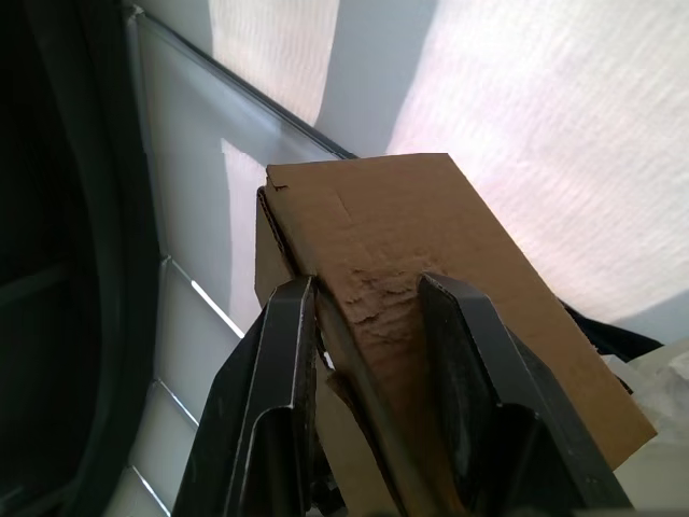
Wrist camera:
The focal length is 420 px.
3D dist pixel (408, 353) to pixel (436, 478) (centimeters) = 2.7
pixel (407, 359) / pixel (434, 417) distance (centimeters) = 1.4
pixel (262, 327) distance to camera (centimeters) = 7.7
